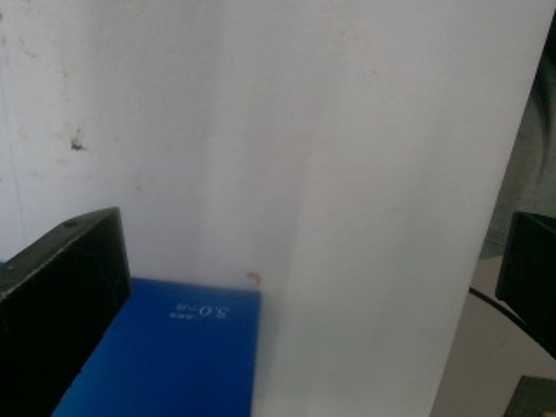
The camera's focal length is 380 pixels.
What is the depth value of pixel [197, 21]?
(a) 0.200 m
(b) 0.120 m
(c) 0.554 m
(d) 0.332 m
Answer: (a) 0.200 m
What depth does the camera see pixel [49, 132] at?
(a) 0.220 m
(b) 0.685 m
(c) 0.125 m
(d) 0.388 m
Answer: (a) 0.220 m
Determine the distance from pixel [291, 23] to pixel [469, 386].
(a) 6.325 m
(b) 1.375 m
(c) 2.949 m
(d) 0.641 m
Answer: (b) 1.375 m
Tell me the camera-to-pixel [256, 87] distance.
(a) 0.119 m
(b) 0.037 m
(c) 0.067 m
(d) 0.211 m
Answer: (d) 0.211 m
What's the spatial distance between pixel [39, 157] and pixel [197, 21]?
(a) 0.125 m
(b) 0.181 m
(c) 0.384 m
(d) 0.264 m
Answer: (a) 0.125 m
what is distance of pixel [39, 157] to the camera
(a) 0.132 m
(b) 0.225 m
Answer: (b) 0.225 m
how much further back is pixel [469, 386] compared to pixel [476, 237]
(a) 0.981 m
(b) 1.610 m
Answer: (a) 0.981 m
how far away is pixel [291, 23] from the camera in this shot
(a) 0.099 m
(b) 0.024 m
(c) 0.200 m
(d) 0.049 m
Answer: (c) 0.200 m
